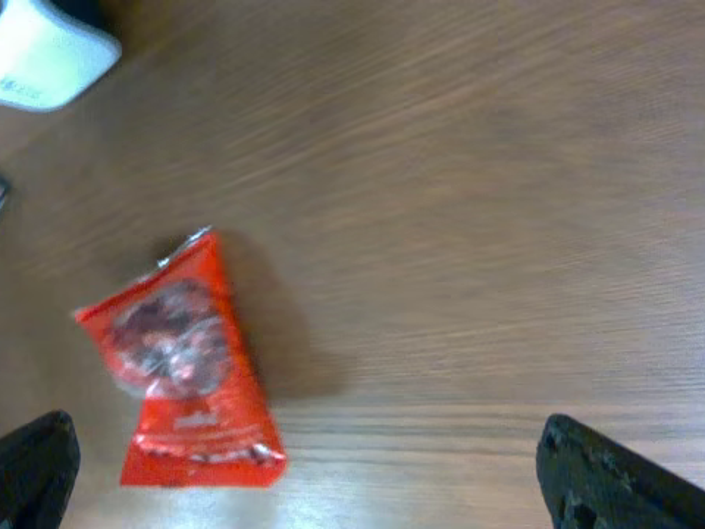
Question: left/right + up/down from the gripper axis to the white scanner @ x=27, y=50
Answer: left: 16.2cm, up: 6.9cm

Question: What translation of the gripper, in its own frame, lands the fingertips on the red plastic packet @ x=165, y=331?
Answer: left: 8.6cm, down: 8.6cm, forward: 17.3cm

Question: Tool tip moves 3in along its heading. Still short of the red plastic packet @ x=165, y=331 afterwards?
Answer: yes

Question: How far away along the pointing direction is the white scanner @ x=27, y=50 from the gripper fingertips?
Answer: ~22.5cm

